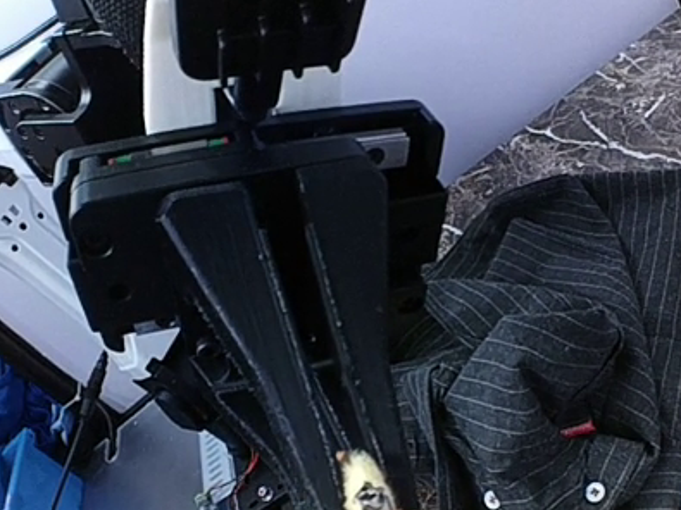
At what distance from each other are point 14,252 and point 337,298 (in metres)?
0.395

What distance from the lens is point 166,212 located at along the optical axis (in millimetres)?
119

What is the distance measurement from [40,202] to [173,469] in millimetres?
347

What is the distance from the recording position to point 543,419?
286 mm

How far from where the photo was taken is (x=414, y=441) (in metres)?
0.379

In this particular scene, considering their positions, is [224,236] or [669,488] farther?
[669,488]

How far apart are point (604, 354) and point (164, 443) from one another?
1.801 feet

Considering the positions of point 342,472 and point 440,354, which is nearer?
point 342,472

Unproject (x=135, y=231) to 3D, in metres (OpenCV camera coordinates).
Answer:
(-0.047, -0.005, 0.129)

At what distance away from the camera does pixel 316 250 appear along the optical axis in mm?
121

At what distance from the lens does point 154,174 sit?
0.414 ft

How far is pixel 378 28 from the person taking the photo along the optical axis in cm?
61.8

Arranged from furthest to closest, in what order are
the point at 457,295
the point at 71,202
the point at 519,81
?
the point at 519,81
the point at 457,295
the point at 71,202

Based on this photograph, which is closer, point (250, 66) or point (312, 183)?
point (250, 66)

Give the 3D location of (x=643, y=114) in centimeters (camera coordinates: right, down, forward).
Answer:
(31.3, -14.9, 54.6)

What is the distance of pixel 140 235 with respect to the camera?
130 mm

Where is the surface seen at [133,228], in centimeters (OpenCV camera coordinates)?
(-4.7, -0.6, 12.8)

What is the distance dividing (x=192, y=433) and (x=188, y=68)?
24.23 inches

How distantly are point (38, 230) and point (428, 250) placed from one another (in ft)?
1.213

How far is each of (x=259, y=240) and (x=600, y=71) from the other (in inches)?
26.11

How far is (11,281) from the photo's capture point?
0.663m

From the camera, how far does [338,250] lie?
0.121m

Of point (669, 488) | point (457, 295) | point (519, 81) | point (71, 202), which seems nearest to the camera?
point (71, 202)
